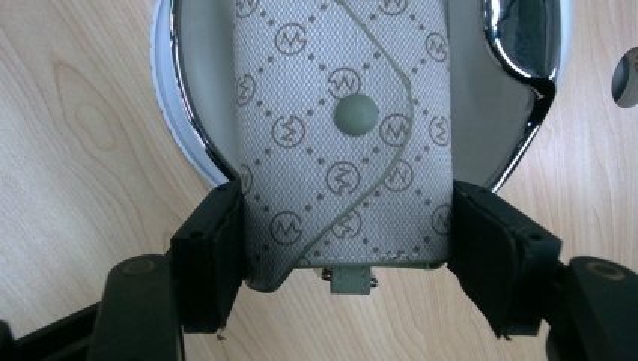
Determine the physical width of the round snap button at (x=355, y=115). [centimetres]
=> 1.1
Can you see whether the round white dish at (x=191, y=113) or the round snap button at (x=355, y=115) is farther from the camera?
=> round white dish
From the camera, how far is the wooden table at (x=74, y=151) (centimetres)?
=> 16.2
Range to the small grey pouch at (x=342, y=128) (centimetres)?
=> 8.1
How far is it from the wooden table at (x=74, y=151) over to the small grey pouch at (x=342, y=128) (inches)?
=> 6.0
